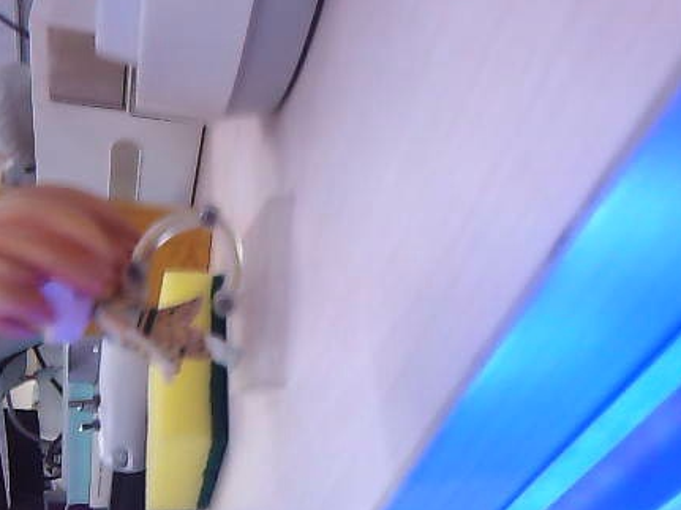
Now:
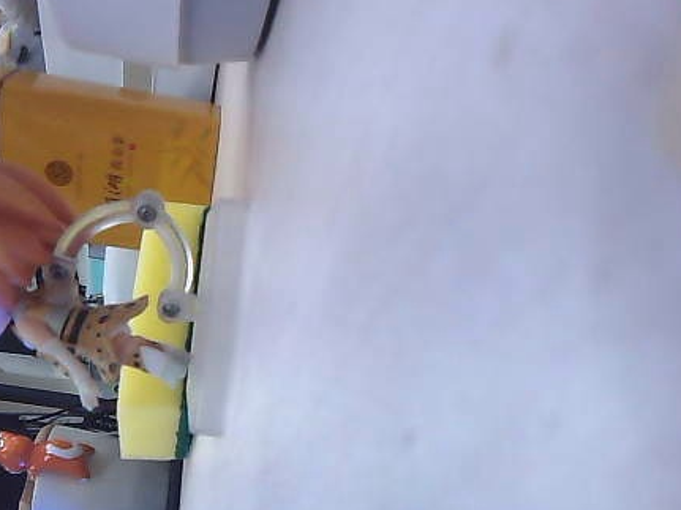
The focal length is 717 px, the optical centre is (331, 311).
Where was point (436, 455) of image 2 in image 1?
[541, 55]
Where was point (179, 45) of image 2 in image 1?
[231, 94]
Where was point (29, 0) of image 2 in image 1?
[27, 136]
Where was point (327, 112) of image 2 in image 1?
[399, 39]
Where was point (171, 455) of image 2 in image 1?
[194, 505]
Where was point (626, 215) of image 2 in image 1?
out of view
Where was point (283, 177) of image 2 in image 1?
[345, 131]
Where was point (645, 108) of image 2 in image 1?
out of view
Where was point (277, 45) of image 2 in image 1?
[313, 75]
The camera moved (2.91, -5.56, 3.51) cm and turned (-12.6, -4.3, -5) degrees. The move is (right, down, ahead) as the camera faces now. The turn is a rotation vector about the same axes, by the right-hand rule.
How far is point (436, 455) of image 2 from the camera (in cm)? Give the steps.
Same point in image 1: (541, 55)
Lens distortion: small
Without the rotation = (541, 55) rotated by (12.6, 4.3, 5) degrees = (661, -126)
Disparity in y = -126 − 455 = -581 px
Pixels from centre = -126 − 311 = -437 px
Depth = (focal length × move down − pixels from centre × move ahead) ÷ disparity = (717 × (-5.56) − (-437) × 3.51) ÷ (-581) = (-3986.52 − (-1533.87)) ÷ (-581) = -2452.65 ÷ (-581) = 4.2 cm
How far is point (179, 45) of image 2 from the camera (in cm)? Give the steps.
Same point in image 1: (231, 94)
Lens distortion: small
Without the rotation = (231, 94) rotated by (12.6, 4.3, 5) degrees = (307, -98)
Disparity in y = -98 − 45 = -143 px
Pixels from centre = -98 − 311 = -409 px
Depth = (focal length × move down − pixels from centre × move ahead) ÷ disparity = (717 × (-5.56) − (-409) × 3.51) ÷ (-143) = (-3986.52 − (-1435.59)) ÷ (-143) = -2550.93 ÷ (-143) = 17.8 cm
